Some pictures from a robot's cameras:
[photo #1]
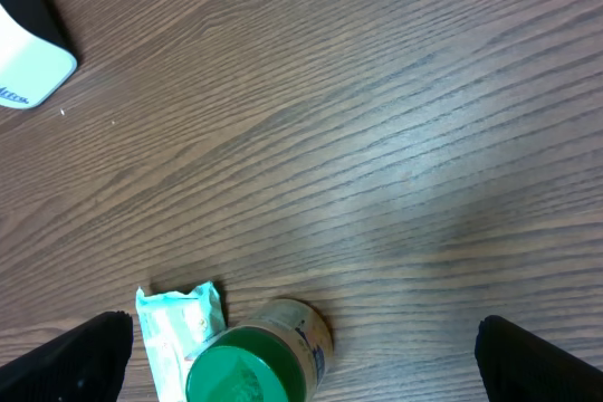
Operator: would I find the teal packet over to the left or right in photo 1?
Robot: left
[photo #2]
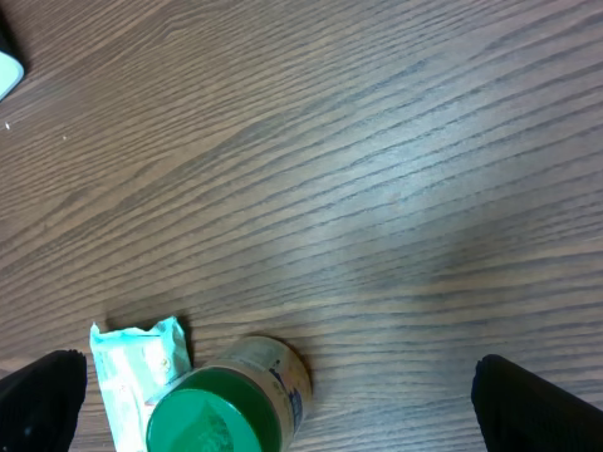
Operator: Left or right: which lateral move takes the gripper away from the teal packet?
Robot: right
